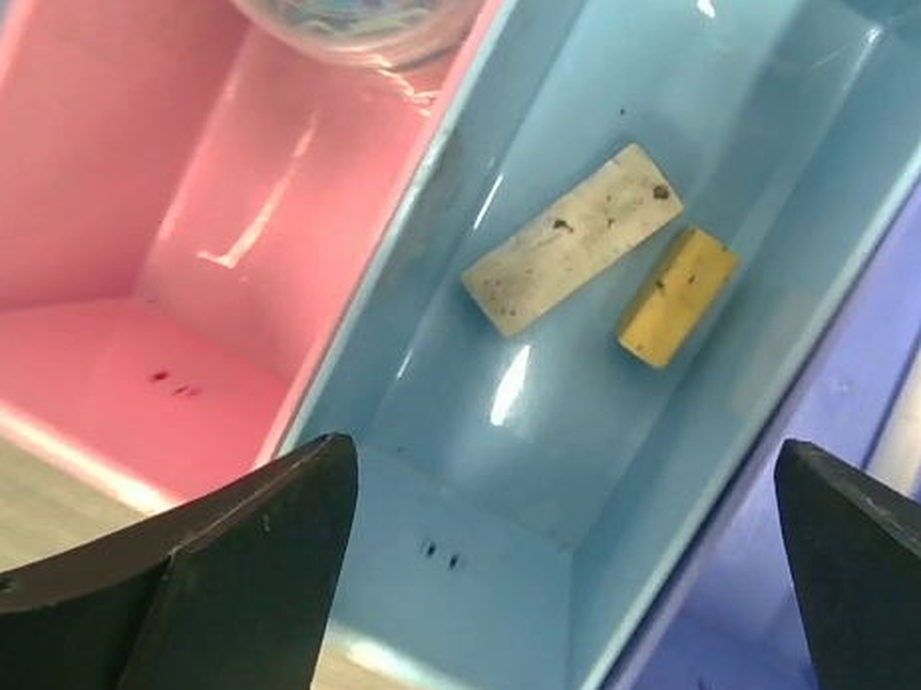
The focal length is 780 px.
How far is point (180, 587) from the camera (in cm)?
8.4
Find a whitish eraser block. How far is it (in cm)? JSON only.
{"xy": [627, 199], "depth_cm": 18.5}
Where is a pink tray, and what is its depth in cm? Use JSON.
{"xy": [168, 193], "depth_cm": 19.9}
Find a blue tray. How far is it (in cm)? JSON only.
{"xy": [792, 44], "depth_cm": 19.0}
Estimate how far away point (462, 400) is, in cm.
21.1
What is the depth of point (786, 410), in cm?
13.7
